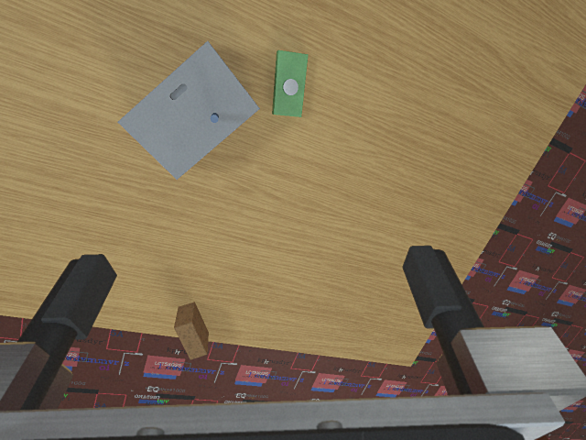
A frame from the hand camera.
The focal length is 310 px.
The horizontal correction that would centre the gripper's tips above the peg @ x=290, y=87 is 8.4 cm.
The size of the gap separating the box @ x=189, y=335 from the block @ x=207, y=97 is 18.8 cm.
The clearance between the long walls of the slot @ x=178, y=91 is 0.6 cm.
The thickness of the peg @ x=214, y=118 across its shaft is 0.7 cm.
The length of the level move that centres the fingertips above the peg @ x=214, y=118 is 3.5 cm.
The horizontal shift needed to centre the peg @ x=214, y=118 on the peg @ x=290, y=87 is 8.4 cm.
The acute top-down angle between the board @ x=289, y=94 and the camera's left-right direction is 84°.
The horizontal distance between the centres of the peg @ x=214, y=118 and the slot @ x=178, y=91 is 3.6 cm.
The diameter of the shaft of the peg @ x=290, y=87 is 1.6 cm.
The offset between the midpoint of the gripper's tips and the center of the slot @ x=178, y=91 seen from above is 7.0 cm.
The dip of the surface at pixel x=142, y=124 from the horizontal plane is 0°.
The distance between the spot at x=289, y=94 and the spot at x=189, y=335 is 31.5 cm.
